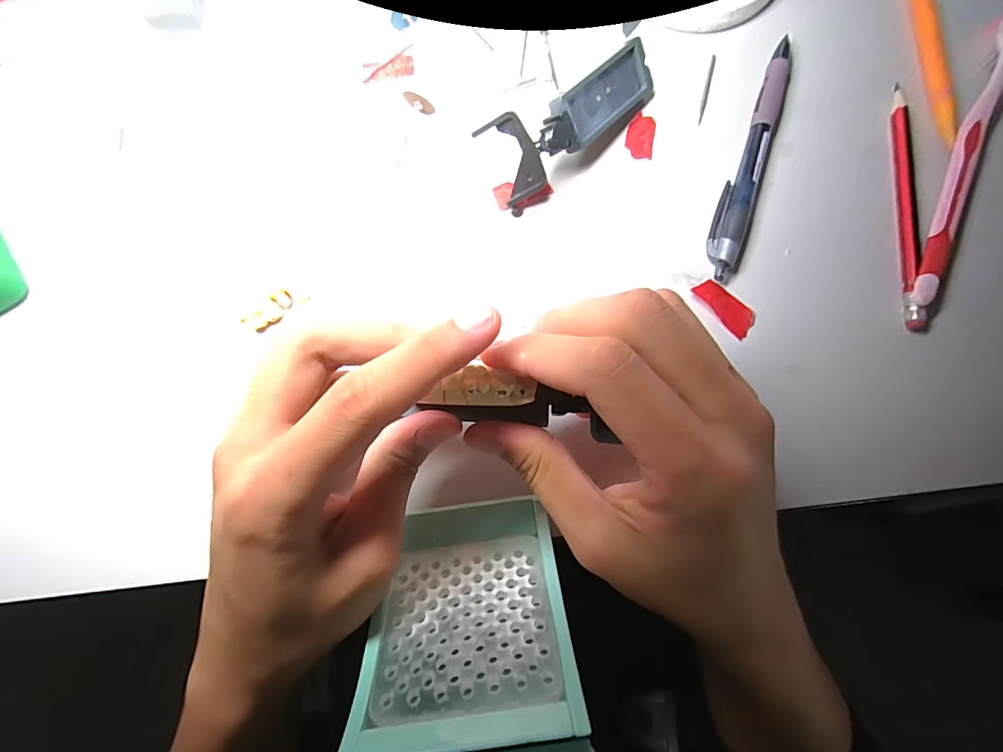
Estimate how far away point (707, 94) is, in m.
0.23
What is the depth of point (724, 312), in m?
0.21
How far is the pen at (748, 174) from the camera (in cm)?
22.4
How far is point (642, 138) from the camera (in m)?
0.23
